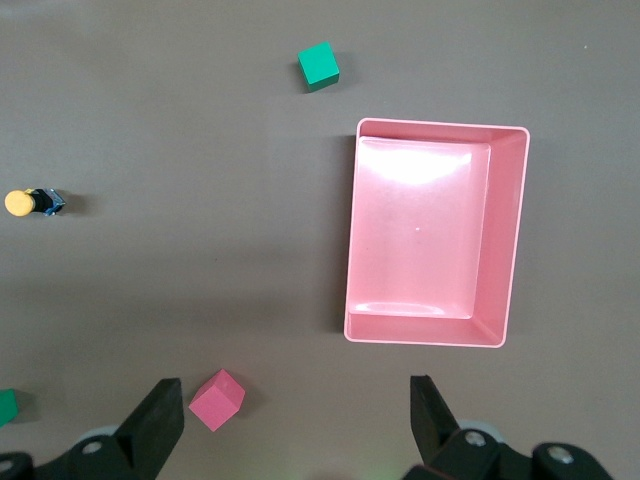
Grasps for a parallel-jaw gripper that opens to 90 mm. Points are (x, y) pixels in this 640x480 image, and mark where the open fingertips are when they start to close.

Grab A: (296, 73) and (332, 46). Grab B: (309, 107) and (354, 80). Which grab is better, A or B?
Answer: A

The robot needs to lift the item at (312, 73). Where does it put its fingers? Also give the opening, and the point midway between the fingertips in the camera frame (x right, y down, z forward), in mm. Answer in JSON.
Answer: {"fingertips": [[297, 77], [339, 61]], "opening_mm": 69, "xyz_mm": [-6, -265, 593]}

